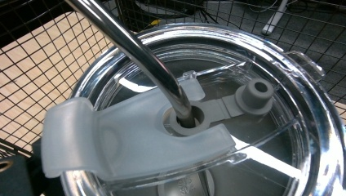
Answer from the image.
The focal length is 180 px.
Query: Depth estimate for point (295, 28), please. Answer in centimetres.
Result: 139.1 centimetres
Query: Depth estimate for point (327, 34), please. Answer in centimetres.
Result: 134.9 centimetres
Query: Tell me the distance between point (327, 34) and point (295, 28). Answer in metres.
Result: 0.233 metres
